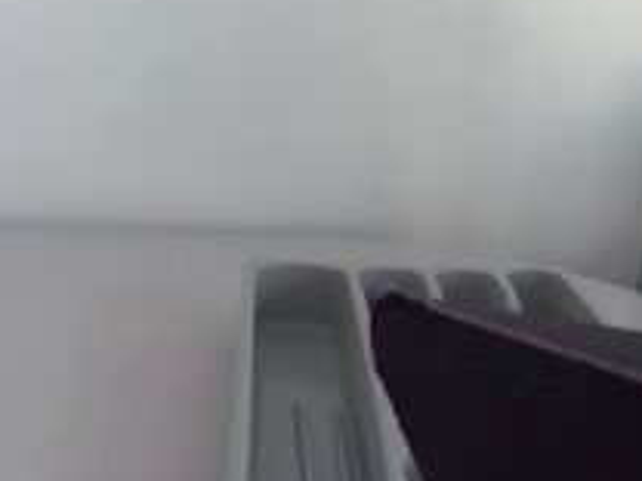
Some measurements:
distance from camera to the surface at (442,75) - 0.822 m
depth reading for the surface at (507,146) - 0.874 m
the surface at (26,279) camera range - 0.628 m
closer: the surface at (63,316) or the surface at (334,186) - The surface at (63,316)
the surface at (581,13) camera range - 0.839 m
